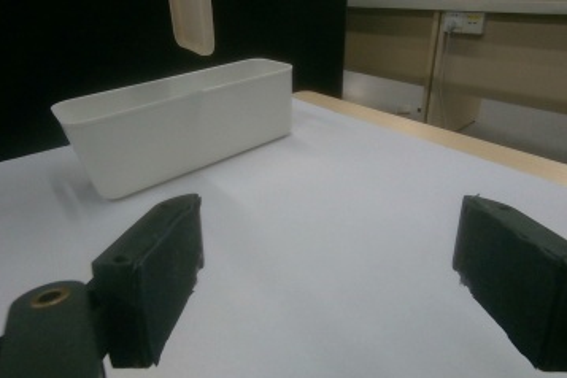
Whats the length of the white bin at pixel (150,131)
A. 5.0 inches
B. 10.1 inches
B.

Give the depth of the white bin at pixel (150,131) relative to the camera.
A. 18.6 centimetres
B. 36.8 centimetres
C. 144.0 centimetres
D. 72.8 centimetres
B.

